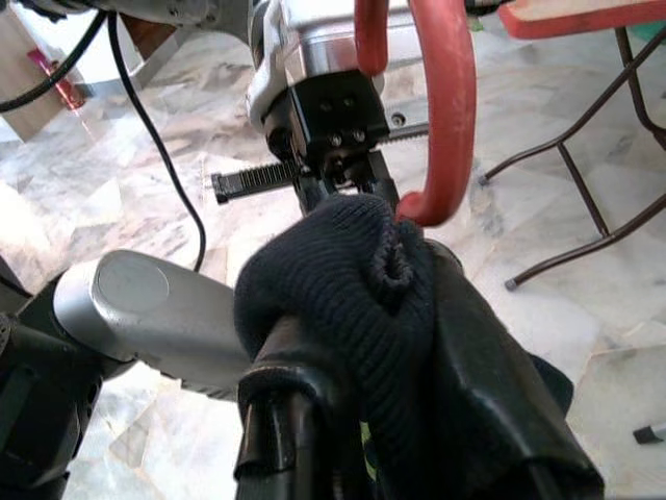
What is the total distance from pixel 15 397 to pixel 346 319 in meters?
0.273

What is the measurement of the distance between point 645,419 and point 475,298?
0.981 metres

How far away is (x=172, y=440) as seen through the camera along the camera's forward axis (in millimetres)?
922

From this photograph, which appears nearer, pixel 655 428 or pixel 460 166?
pixel 460 166

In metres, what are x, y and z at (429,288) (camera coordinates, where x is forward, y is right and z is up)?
(0.068, 0.015, -0.007)

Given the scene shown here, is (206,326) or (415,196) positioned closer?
(415,196)

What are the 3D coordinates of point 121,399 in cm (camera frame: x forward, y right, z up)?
(99.2, -51.1, -37.6)

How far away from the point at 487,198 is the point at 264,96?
1.122m

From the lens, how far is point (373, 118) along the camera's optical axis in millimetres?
164

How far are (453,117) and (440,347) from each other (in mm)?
37

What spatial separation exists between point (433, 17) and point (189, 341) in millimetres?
318

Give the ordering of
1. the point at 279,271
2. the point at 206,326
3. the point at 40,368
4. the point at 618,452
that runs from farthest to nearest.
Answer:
the point at 618,452 > the point at 206,326 > the point at 40,368 > the point at 279,271

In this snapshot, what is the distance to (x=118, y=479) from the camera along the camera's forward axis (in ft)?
2.931

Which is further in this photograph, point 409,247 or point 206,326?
point 206,326

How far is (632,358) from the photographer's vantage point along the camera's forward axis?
864 mm

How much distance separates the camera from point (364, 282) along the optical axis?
0.064 meters

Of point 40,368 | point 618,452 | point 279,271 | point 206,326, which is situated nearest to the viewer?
point 279,271

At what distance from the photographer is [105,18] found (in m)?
0.264

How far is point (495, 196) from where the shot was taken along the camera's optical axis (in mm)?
1206

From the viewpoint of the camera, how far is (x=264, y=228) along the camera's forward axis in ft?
4.183

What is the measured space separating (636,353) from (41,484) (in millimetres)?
1024

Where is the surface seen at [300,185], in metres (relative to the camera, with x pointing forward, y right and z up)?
(0.182, -0.015, 0.025)

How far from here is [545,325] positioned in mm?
930
